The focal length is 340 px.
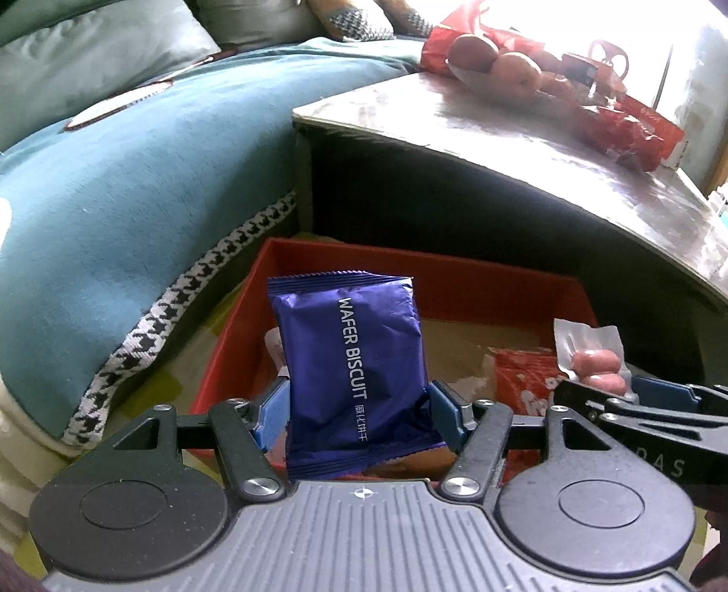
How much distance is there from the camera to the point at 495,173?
23.6 cm

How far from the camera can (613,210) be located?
0.732ft

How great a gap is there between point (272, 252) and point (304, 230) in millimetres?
124

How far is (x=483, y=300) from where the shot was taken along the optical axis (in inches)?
11.47

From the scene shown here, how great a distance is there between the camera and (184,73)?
0.495 meters

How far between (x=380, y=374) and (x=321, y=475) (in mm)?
52

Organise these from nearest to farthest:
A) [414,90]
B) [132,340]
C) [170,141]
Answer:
[132,340] → [170,141] → [414,90]

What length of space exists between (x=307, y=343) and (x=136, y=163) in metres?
0.201

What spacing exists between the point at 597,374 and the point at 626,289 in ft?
0.469

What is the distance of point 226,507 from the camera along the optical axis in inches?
2.04

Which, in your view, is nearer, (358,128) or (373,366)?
(373,366)

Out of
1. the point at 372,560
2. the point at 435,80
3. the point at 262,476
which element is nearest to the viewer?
the point at 372,560

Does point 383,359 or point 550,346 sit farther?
point 550,346

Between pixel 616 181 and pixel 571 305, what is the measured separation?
0.532 ft

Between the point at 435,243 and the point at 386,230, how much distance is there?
0.174 feet

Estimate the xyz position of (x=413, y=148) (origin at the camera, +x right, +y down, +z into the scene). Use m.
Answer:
(0.041, -0.129, 0.254)

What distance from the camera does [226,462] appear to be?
6.8 centimetres

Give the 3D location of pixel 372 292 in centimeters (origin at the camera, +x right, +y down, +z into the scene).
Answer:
(0.4, -0.7, 15.8)

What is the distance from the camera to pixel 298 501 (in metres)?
0.057

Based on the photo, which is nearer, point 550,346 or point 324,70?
point 550,346

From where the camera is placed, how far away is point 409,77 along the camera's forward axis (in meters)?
0.478

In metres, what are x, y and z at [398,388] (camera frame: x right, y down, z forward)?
(0.015, 0.035, 0.145)

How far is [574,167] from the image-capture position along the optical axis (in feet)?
0.898
